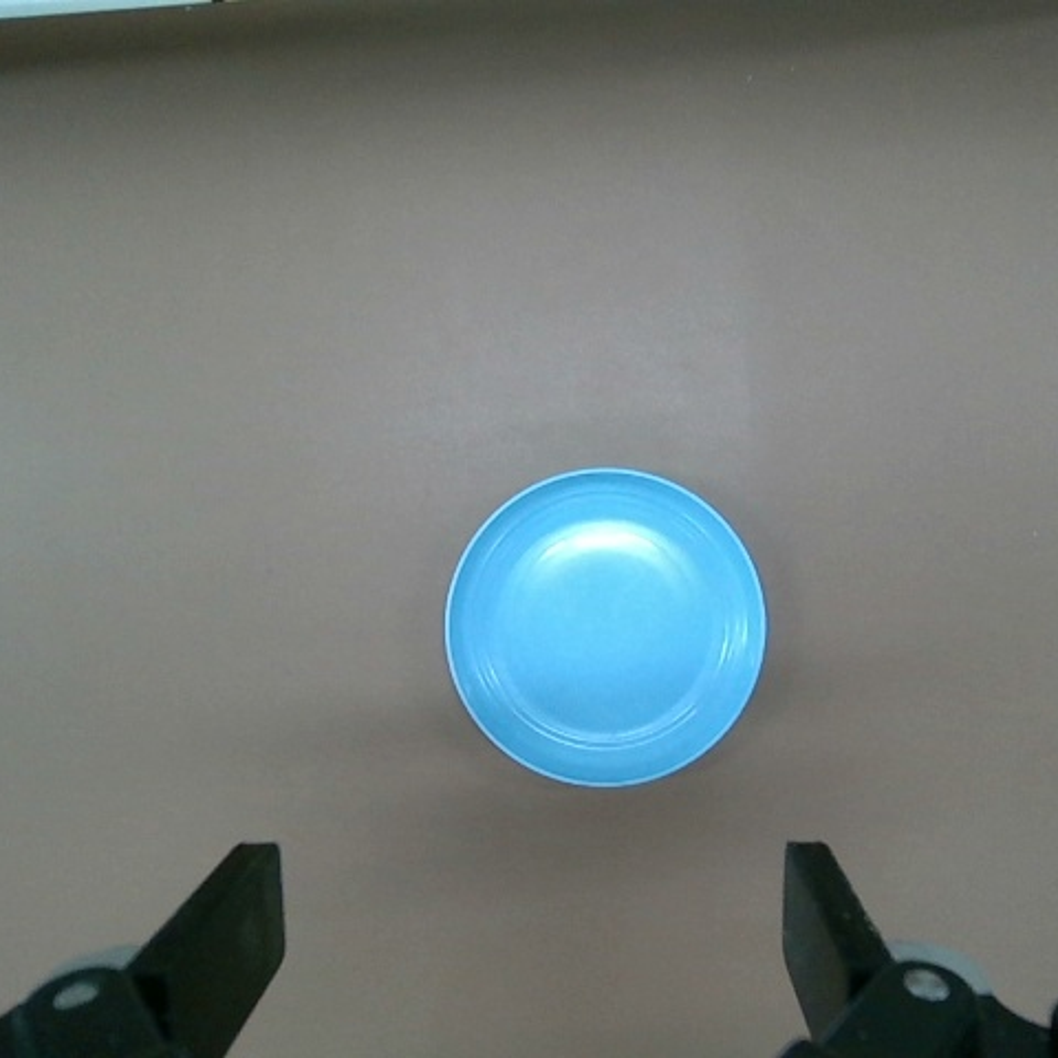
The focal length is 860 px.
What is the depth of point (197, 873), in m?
0.552
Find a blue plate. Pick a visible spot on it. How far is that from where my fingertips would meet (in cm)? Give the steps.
Where the fingertips would meet: pixel (535, 861), depth ~ 16.4 cm
Blue plate: pixel (607, 627), depth ~ 54.2 cm
Forward = object depth - fingertip depth = 54.2 - 16.4 = 37.8 cm
Right of the fingertips ~ 2.2 cm
Down from the fingertips ~ -0.6 cm
Straight-line distance = sqrt(forward**2 + right**2 + down**2) = sqrt(37.8**2 + 2.2**2 + (-0.6)**2) = 37.9 cm
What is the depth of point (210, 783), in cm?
55.1
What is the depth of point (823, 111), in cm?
54.6
